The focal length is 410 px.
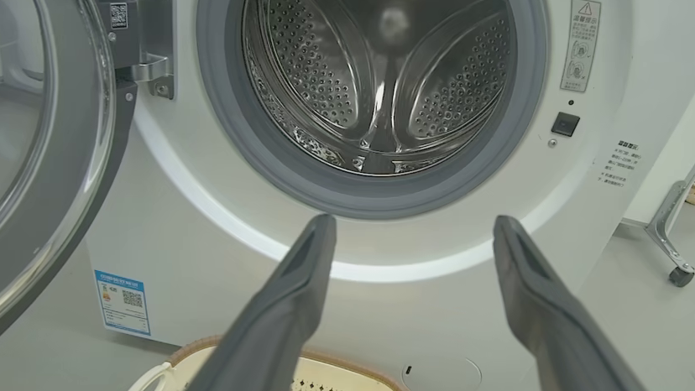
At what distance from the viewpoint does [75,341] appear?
0.644 metres

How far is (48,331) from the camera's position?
2.126ft

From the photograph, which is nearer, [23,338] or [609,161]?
[609,161]

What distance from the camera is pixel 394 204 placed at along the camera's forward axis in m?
0.461

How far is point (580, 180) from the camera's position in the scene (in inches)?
15.17

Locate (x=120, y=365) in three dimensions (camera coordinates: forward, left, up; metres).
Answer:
(0.620, 0.305, -0.231)

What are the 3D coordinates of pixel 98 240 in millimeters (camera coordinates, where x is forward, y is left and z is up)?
(540, 294, -53)

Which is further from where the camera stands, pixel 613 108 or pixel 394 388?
pixel 394 388

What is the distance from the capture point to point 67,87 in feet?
1.054

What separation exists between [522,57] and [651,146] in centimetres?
15.4

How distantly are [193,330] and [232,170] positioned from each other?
0.817 feet

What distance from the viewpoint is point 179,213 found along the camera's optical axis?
19.56 inches

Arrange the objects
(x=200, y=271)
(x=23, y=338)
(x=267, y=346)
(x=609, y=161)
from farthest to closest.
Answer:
(x=23, y=338)
(x=200, y=271)
(x=609, y=161)
(x=267, y=346)

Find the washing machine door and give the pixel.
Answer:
(68, 209)

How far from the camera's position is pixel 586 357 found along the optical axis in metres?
0.066

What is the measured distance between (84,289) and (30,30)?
544mm

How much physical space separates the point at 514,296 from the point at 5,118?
1.120 feet

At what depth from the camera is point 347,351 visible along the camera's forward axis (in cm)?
56.9
